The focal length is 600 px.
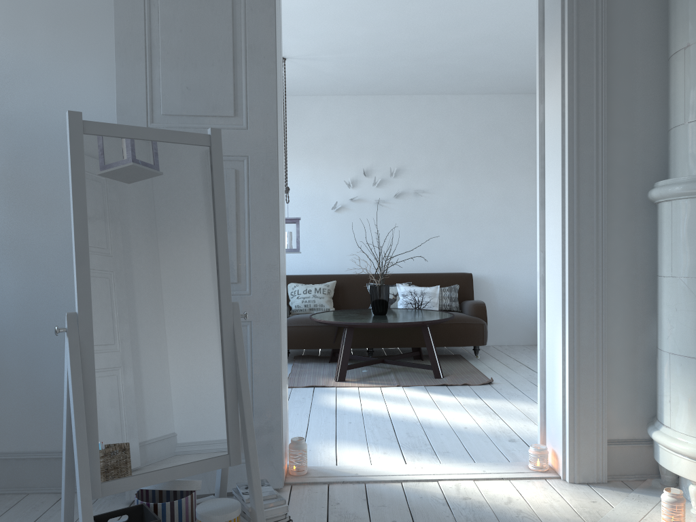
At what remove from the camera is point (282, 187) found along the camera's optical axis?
2.90 m

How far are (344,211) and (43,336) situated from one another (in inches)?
170

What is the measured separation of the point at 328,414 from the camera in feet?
13.0

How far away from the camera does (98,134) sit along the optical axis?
1.83 m

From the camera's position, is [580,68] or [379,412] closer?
[580,68]

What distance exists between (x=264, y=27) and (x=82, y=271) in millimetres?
1413

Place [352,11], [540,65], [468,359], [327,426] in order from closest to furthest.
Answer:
[540,65] → [327,426] → [352,11] → [468,359]

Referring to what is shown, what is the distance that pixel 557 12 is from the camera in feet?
9.08

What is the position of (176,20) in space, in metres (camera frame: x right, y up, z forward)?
(-0.72, 1.06, 2.54)

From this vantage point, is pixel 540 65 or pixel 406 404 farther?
pixel 406 404

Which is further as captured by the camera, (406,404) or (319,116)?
(319,116)

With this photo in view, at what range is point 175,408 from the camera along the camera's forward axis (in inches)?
75.2

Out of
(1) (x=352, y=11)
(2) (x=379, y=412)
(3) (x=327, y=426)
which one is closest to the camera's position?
(3) (x=327, y=426)

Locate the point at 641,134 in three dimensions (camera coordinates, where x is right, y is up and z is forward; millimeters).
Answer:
(1341, 630, 2756)

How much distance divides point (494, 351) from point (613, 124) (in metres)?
3.95

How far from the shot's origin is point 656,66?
2748 mm

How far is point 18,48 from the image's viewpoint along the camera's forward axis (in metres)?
2.68

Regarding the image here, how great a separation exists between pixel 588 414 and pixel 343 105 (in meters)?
4.80

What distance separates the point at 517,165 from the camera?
22.1 feet

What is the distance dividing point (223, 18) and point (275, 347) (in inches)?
56.5

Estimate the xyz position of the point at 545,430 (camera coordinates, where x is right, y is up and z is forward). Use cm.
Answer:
(100, -80, 305)

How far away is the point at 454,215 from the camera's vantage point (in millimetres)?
6733

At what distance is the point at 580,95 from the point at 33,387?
2788mm
